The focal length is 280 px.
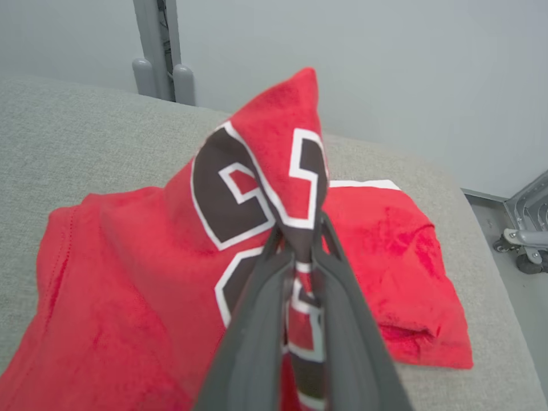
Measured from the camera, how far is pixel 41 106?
299 millimetres

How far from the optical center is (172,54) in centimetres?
56.6

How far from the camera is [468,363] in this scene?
179 mm

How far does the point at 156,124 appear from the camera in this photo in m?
0.304

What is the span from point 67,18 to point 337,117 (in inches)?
21.31

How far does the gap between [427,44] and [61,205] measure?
1.945 ft

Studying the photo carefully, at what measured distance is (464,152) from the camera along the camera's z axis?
0.653m

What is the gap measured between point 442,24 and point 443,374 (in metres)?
0.544

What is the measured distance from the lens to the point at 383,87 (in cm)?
55.6

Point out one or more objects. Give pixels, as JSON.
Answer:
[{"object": "garment", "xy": [125, 274]}]

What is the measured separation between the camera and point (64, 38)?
21.42 inches

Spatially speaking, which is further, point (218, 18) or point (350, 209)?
point (218, 18)

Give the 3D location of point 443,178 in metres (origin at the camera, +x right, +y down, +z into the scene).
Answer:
(0.223, -0.035, 0.342)

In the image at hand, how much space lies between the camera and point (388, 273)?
0.634 feet

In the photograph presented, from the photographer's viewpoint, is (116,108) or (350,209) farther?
(116,108)

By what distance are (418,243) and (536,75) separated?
21.78 inches

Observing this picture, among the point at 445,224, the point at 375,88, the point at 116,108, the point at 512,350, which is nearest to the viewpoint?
the point at 512,350

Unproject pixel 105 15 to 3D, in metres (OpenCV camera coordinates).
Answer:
(-0.297, -0.335, 0.508)
